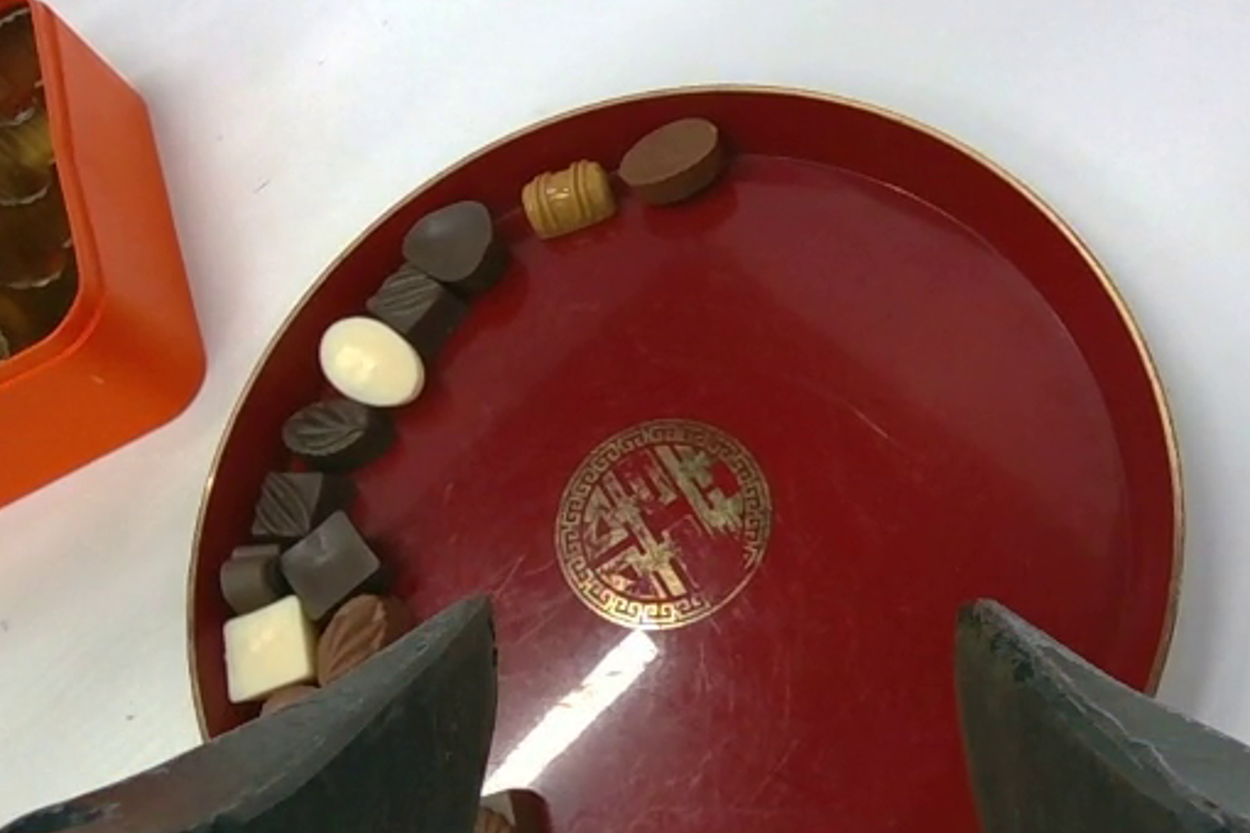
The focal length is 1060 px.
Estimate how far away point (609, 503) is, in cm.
33.9
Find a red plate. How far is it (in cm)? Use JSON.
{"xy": [785, 425], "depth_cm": 33.6}
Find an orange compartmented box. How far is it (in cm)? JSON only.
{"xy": [25, 380], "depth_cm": 34.7}
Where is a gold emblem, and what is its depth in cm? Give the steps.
Position in the image: (670, 503)
Edges: (557, 524), (770, 524)
Size in pixels = 770 − 557 = 213 px
Actual size ≈ 6.9 cm
Depth = focal length × actual size ÷ size in pixels = 1060 × 6.9 ÷ 213 = 34.3 cm
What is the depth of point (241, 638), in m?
0.332
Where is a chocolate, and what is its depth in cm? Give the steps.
Position in the image: (337, 434)
Edges: (298, 415), (379, 455)
Size in pixels = √((379 − 298)² + (455 − 415)²) = 90 px
Actual size ≈ 3.1 cm
Depth = focal length × actual size ÷ size in pixels = 1060 × 3.1 ÷ 90 = 36.5 cm
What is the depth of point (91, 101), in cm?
41.0
